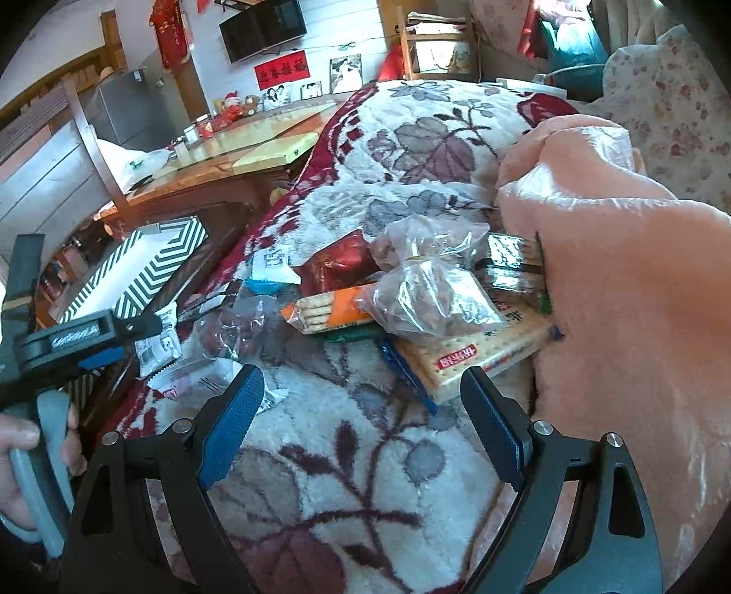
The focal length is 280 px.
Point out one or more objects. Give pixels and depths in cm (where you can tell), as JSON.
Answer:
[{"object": "blanket", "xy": [357, 457], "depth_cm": 14.8}, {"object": "peach cloth", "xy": [617, 297]}, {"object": "orange cracker pack", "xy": [329, 311], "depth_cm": 16.6}]

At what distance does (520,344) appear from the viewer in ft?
0.52

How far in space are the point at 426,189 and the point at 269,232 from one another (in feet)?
0.68

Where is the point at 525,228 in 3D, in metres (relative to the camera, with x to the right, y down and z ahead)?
(0.135, -0.059, 0.201)

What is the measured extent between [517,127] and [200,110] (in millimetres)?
2865

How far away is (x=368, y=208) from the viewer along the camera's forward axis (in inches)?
12.83

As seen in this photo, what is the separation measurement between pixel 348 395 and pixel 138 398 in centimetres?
22.6

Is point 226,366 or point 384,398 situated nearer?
point 226,366

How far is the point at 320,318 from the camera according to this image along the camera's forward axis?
0.17 meters

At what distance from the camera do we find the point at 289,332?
202 millimetres

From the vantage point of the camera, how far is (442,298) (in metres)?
0.14

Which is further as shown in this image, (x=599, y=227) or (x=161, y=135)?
(x=161, y=135)

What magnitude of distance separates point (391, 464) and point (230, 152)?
2.831 feet

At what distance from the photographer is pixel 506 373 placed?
172 mm

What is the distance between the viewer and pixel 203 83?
5.589 feet

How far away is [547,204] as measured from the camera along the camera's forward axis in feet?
0.55

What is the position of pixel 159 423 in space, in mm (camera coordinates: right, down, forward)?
(-171, 105, 176)

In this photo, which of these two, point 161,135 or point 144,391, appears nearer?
point 144,391
